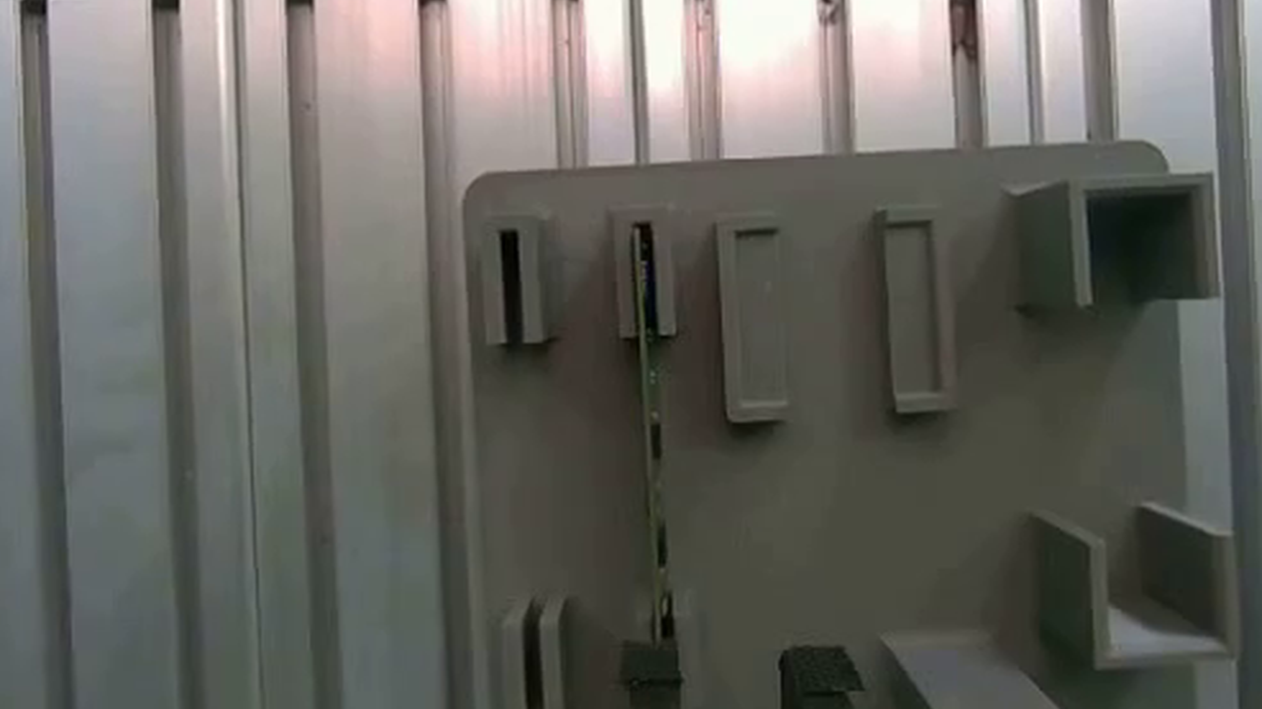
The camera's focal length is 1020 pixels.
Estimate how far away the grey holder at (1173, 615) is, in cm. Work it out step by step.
Actual size ≈ 5.2 cm
Edge pixels: (1036, 593), (1236, 579)
Apparent size = √((1236 − 1036)² + (593 − 579)²) = 200 px
Depth = focal length × actual size / apparent size = 1020 × 5.2 / 200 = 26.5 cm
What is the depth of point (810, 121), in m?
0.302
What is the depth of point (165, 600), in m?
0.298
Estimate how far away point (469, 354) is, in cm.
30.1
